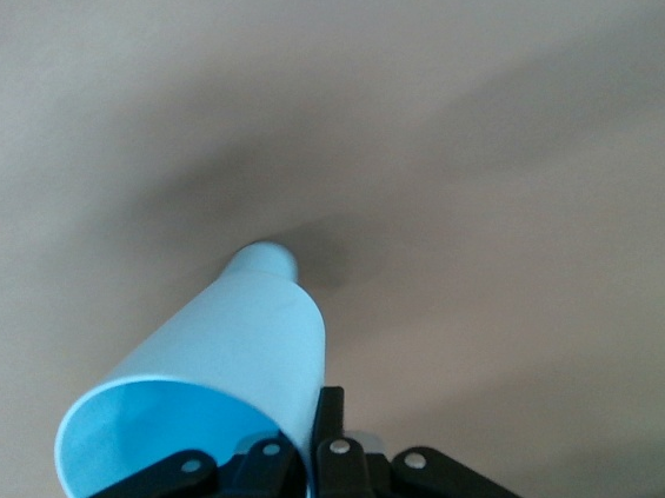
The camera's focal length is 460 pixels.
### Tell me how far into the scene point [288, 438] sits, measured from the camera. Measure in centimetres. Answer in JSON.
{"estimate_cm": 12}

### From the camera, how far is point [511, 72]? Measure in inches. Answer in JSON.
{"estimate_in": 13}

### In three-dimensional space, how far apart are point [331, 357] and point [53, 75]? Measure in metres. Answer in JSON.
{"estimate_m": 0.35}

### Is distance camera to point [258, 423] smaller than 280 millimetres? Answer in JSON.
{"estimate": true}

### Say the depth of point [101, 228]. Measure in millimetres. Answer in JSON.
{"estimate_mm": 412}

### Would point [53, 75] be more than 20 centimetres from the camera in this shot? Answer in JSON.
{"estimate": true}

